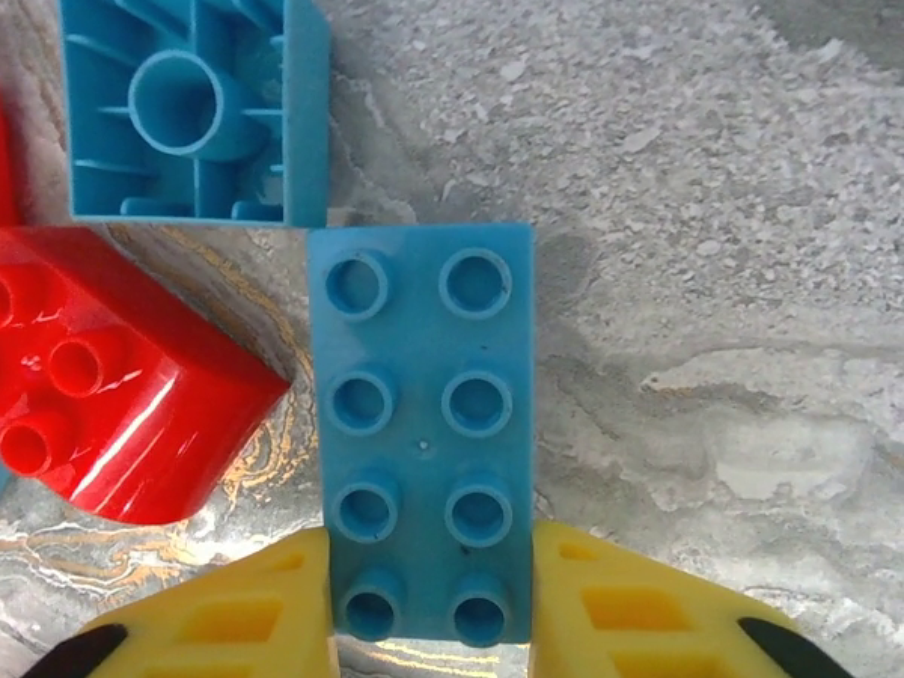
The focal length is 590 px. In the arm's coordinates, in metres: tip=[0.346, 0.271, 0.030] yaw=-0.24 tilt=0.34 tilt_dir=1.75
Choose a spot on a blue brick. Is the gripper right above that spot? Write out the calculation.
Blue brick: at (422, 410)
Where the gripper would land: (430, 557)
Offset right in the image ≈ 0.000 m
Offset up in the image ≈ 0.027 m
Image right, in the arm's axes = (cos(yaw), sin(yaw)) = (cos(-0.24), sin(-0.24)) = (0.971, -0.238)
Image up, in the arm's axes = (-sin(yaw), cos(yaw)) = (0.238, 0.971)
Move = offset right × image right + offset up × image up = 0.000 × (0.971, -0.238) + 0.027 × (0.238, 0.971) = (0.006, 0.026) m
Target = tip + move = (0.346, 0.271) + (0.006, 0.026) = (0.352, 0.297) m
Distance to move = √(0.006² + 0.026²) = 0.027 m
Lined up (within 0.02 m)? 0.027 ≥ 0.02, so no
